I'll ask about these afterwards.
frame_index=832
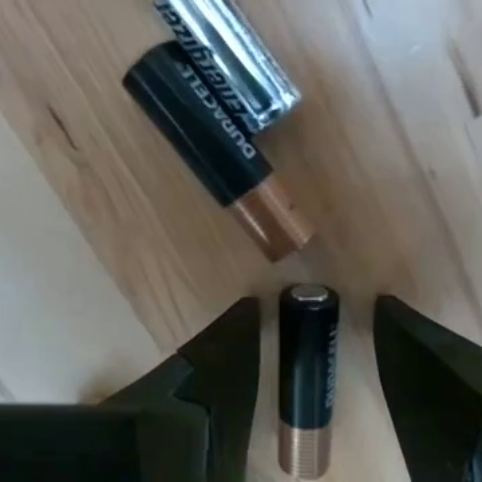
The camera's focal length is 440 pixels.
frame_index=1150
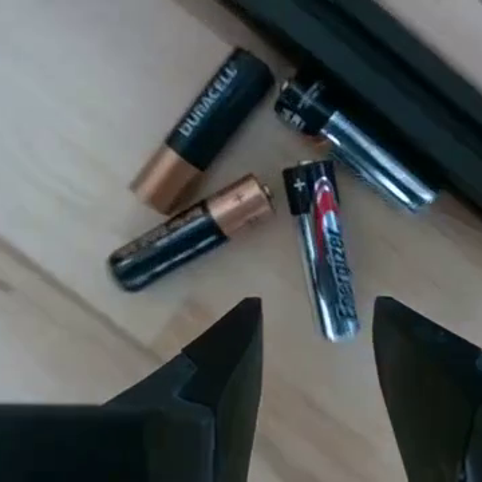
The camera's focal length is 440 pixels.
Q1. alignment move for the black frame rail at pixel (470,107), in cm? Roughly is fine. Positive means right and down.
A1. (+4, -5)

